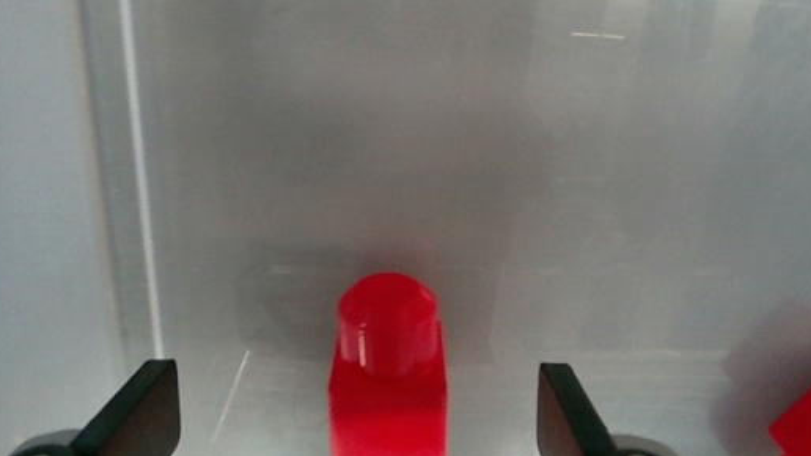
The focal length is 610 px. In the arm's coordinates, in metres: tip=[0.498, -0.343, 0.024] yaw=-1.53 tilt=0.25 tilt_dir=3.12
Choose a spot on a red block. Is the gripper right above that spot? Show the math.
Red block: pixel (387, 390)
Going straight down, the gripper lands at: (358, 399)
Gap right in the image ≈ 0.008 m
Gap up in the image ≈ 0.008 m
Image right, in the arm's axes = (cos(yaw), sin(yaw)) = (cos(-1.53), sin(-1.53)) = (0.041, -0.999)
Image up, in the arm's axes = (-sin(yaw), cos(yaw)) = (0.999, 0.041)
Move = gap right × image right + gap up × image up = 0.008 × (0.041, -0.999) + 0.008 × (0.999, 0.041) = (0.008, -0.008) m
Target = tip + move = (0.498, -0.343) + (0.008, -0.008) = (0.506, -0.351) m
Distance to move = √(0.008² + (-0.008)²) = 0.011 m
Lined up (within 0.02 m)? 0.011 < 0.02, so yes
